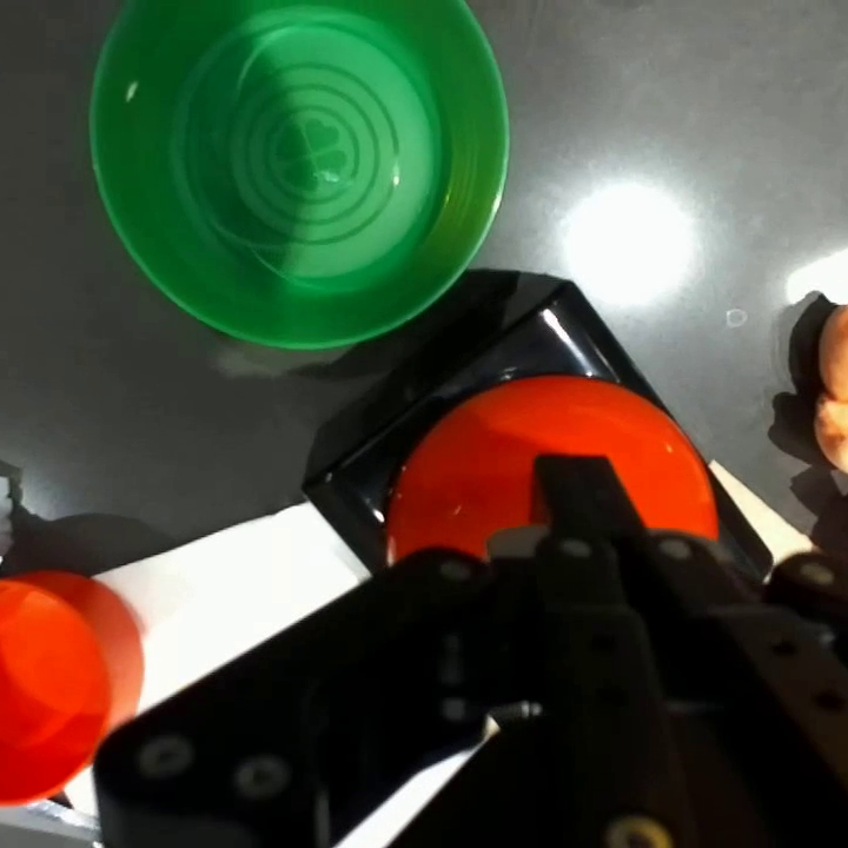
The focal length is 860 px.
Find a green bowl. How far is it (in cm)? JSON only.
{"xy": [305, 154], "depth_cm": 29.1}
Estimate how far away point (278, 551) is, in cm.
32.7
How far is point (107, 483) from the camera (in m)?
0.318
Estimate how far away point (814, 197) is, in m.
0.305
